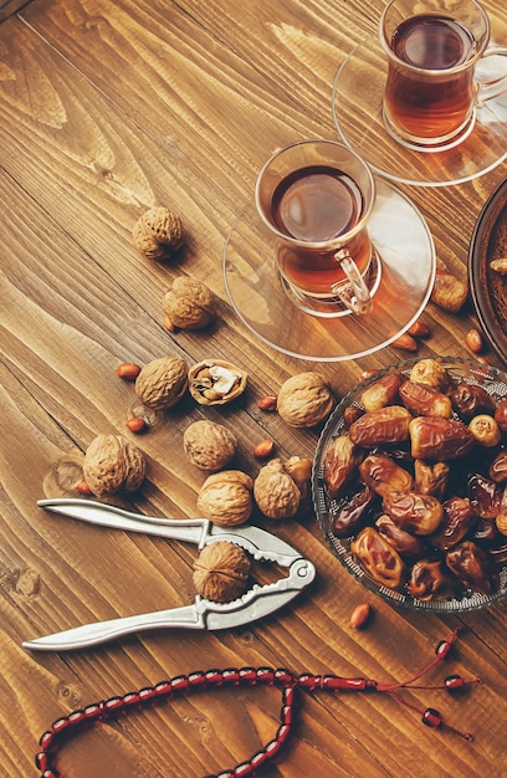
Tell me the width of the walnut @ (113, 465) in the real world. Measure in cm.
3.7 centimeters.
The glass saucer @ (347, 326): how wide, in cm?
12.5 centimeters.
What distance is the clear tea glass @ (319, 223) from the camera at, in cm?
76.1 centimeters.
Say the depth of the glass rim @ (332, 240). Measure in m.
0.732 meters.
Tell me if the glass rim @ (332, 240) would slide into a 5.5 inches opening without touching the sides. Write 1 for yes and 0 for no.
1
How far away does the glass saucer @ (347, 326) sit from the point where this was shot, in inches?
31.8 inches.
